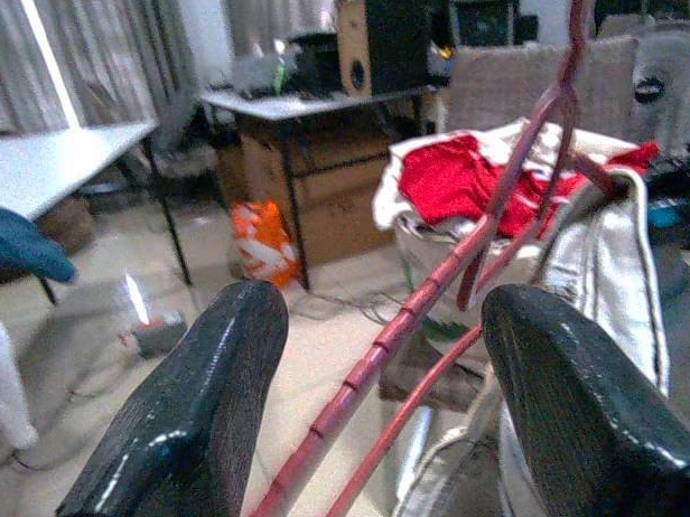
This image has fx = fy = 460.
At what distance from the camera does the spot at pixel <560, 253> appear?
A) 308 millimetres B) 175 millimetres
A)
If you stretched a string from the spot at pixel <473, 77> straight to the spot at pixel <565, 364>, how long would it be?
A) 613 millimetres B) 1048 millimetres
B)
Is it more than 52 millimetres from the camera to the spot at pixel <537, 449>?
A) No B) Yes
B)
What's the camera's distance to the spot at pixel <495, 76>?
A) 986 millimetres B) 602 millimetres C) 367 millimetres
A)
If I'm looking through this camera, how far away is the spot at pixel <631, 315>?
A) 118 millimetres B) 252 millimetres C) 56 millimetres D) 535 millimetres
B)
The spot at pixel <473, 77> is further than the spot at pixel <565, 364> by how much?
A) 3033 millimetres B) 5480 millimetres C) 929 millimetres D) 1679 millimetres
C)
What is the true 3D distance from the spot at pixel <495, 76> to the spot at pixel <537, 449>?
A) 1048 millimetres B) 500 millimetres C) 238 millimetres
A)
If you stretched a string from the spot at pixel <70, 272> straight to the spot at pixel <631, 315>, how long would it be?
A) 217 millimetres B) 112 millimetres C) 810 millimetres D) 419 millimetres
C)
